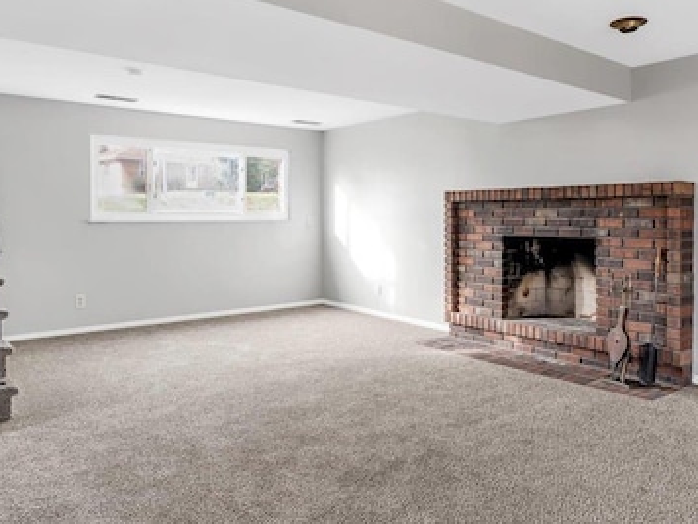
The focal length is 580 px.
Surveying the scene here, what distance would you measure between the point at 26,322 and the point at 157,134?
216 centimetres

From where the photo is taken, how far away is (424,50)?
2909mm

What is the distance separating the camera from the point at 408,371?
4.31 metres

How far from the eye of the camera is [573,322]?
4.91 m

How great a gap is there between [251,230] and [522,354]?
3553 mm

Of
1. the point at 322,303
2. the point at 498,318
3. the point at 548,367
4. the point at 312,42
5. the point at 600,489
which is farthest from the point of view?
the point at 322,303

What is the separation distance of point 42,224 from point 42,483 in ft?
11.7

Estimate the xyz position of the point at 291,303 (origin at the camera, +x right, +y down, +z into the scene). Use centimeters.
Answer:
(-67, 49, 731)

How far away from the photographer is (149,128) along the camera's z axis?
6211 millimetres

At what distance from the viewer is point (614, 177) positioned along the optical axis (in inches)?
164

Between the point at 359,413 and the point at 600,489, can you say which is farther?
the point at 359,413

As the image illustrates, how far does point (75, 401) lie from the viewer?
3872mm

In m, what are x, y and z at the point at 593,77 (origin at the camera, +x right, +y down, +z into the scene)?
(1.65, -1.24, 3.68)

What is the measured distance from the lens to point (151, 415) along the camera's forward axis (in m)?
3.57

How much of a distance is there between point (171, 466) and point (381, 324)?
3.44m

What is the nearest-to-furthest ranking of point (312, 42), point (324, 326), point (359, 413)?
point (312, 42) < point (359, 413) < point (324, 326)

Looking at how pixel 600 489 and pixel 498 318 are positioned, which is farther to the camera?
pixel 498 318

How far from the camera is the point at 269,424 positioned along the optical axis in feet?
10.9

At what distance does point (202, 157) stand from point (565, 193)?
160 inches

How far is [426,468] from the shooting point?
2.68m

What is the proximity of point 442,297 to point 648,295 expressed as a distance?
223 cm

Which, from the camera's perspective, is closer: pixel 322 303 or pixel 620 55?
pixel 620 55

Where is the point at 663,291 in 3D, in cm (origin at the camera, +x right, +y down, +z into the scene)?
(217, 20, 379)
